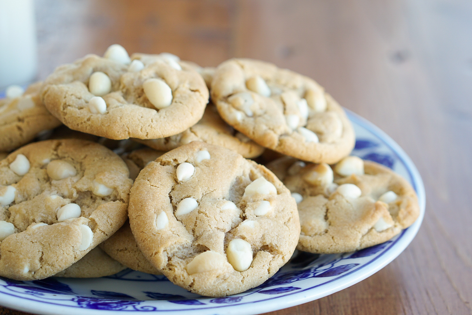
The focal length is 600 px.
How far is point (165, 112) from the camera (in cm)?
28.7
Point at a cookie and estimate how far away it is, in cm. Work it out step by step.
Position in the image: (212, 219)
Endpoints: (132, 188), (292, 252)
Size in pixels = sqrt((292 - 132)^2 + (252 - 188)^2) = 172 px
Physical size: about 7.5 cm
Depth = focal length * physical size / size in pixels = 600 * 7.5 / 172 = 26.2 cm
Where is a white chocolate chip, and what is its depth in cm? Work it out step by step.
Position in the image: (207, 262)
Endpoints: (186, 267), (225, 259)
Size in pixels = sqrt((225 - 186)^2 + (267 - 259)^2) = 40 px
Physical size: about 1.6 cm
Depth = focal length * physical size / size in pixels = 600 * 1.6 / 40 = 24.0 cm
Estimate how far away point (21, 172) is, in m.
0.29
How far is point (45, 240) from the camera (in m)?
0.26
